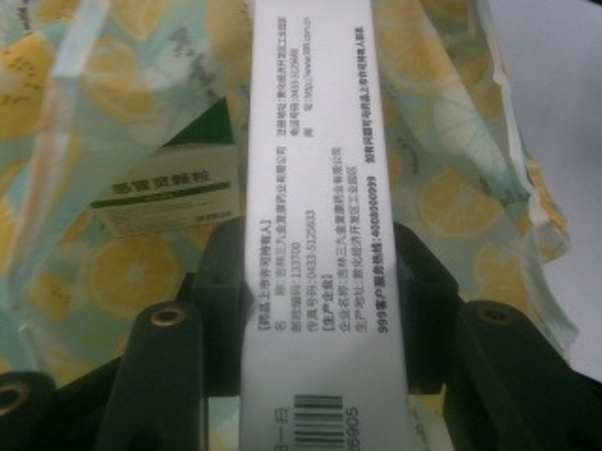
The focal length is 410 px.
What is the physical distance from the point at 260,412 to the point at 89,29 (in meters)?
0.103

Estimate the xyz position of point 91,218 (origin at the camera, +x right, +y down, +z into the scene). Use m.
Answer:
(-0.115, -0.004, 0.215)

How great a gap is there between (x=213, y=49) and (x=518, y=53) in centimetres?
34.7

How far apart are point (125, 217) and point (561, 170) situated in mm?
316

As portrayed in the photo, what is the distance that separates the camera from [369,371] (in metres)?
0.071

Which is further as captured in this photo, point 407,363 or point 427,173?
point 427,173

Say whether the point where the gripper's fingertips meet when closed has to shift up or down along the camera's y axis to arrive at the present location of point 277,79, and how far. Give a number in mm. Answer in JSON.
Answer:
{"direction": "up", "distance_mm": 42}

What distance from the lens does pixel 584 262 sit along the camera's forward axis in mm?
292

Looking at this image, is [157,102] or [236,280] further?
[157,102]

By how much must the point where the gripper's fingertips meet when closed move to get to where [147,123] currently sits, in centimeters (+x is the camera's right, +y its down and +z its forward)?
(-5.1, -4.1, 1.8)

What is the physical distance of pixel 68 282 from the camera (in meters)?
0.217

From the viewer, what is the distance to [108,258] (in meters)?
0.227

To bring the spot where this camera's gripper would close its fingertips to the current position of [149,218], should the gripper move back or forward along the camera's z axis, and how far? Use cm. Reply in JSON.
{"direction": "forward", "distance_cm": 10.8}

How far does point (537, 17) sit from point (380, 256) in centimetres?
41.5

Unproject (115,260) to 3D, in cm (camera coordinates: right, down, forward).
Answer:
(-10.7, 2.0, 22.8)

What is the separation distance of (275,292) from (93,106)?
0.084 meters

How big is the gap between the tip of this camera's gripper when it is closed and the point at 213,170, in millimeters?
99

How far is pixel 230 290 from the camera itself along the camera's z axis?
7.3cm

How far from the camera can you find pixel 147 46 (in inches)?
4.65

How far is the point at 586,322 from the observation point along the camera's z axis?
0.272 m

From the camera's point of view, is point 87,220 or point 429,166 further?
point 429,166

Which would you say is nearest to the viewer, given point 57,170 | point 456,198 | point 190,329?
point 190,329

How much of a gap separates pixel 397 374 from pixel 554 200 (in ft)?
0.976

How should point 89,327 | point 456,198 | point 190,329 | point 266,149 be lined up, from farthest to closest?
1. point 456,198
2. point 89,327
3. point 266,149
4. point 190,329

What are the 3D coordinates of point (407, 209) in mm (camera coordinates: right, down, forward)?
(67, -10, 268)

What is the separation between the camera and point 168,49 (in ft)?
0.396

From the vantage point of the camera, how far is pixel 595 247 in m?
0.299
